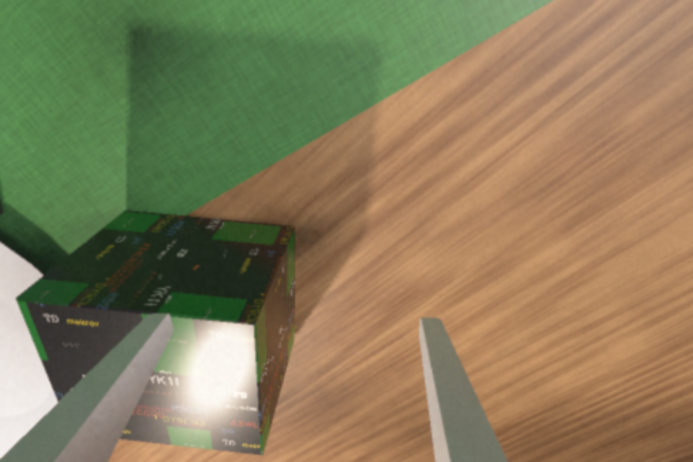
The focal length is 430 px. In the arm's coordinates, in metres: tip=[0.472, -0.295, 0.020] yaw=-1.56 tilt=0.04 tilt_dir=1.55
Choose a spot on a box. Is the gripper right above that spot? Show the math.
Box: at (208, 307)
Spot straight below the gripper: (327, 205)
Error right in the picture ≈ -0.038 m
Error up in the picture ≈ -0.009 m
Picture right, in the arm's axes = (cos(yaw), sin(yaw)) = (cos(-1.56), sin(-1.56)) = (0.011, -1.000)
Picture up, in the arm's axes = (-sin(yaw), cos(yaw)) = (1.000, 0.011)
Move = error right · picture right + error up · picture up = -0.038 · (0.011, -1.000) + (-0.009) · (1.000, 0.011) = (-0.009, 0.038) m
New position = tip + move = (0.472, -0.295) + (-0.009, 0.038) = (0.463, -0.257) m
Length of the move = √((-0.009)² + 0.038²) = 0.039 m
Lined up (within 0.02 m)? 0.039 ≥ 0.02, so no
